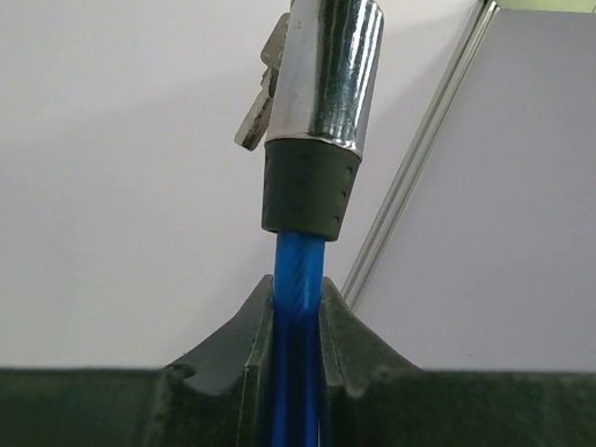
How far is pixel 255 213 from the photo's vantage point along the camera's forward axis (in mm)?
665

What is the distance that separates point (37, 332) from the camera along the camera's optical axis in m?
0.529

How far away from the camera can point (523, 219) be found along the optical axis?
70.1cm

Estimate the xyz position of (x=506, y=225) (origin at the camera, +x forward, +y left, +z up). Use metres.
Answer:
(0.718, -0.338, -0.003)

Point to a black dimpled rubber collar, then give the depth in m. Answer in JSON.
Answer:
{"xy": [307, 184], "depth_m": 0.106}

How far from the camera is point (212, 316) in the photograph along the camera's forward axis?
697 millimetres

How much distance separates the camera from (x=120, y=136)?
0.498 m

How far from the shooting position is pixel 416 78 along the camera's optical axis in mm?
770

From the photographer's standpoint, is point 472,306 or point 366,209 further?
point 366,209

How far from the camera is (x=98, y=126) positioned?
0.480 meters

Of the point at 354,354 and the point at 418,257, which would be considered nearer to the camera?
the point at 354,354

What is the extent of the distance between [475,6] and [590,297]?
1.740 feet

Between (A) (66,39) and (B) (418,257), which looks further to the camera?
(B) (418,257)

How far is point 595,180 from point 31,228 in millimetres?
737

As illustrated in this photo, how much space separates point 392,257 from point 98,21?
617 millimetres

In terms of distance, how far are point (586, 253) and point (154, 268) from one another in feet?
1.985

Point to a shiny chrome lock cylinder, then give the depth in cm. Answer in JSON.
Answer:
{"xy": [326, 63], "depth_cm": 10.6}

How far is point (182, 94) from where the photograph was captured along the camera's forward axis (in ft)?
1.719

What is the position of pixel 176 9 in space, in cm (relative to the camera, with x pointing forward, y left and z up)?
(48.3, 13.0, 22.8)
